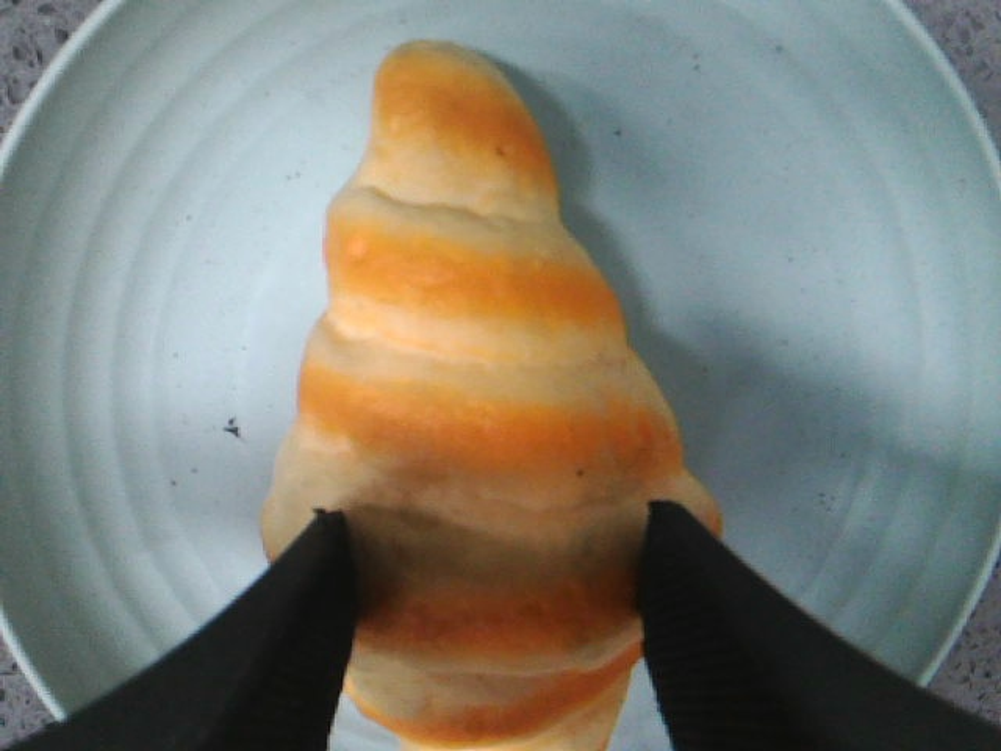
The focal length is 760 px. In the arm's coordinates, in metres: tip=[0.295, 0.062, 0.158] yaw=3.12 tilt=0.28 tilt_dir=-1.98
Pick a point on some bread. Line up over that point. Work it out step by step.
Bread: at (488, 431)
Going straight down, the gripper lands at: (510, 566)
Error right in the picture: about -0.002 m
Error up in the picture: about 0.020 m
Picture right, in the arm's axes = (cos(yaw), sin(yaw)) = (cos(3.12), sin(3.12)) = (-1.000, 0.022)
Picture up, in the arm's axes = (-sin(yaw), cos(yaw)) = (-0.022, -1.000)
Move = error right * picture right + error up * picture up = -0.002 * (-1.000, 0.022) + 0.020 * (-0.022, -1.000) = (0.002, -0.020) m
New position = tip + move = (0.295, 0.062) + (0.002, -0.020) = (0.297, 0.042) m
Distance to move = sqrt(0.002^2 + (-0.020)^2) = 0.02010 m
Lined up before the move (within 0.02 m)? 0.02010 >= 0.02, so no
